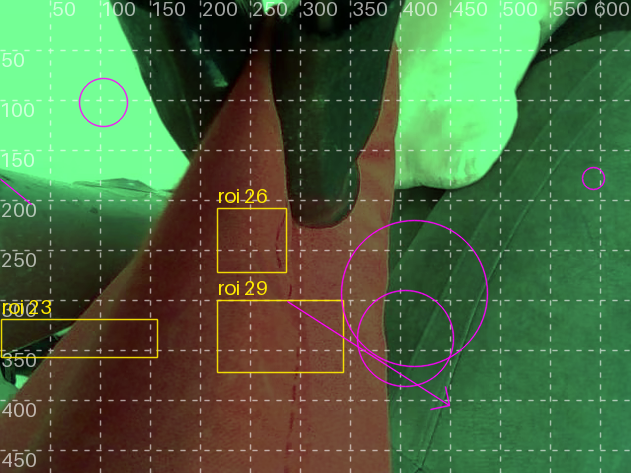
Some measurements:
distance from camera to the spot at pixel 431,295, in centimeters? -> about 42 centimeters
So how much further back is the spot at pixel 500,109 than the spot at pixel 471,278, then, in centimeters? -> about 6 centimeters
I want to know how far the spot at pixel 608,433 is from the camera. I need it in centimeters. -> about 35 centimeters
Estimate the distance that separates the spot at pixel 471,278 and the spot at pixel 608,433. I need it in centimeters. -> about 17 centimeters
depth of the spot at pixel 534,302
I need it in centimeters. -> about 36 centimeters
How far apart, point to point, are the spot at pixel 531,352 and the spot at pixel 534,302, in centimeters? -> about 4 centimeters
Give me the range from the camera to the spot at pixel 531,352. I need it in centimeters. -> about 35 centimeters
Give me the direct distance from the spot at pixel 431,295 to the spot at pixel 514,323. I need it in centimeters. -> about 8 centimeters
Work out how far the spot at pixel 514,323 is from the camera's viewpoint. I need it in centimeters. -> about 36 centimeters
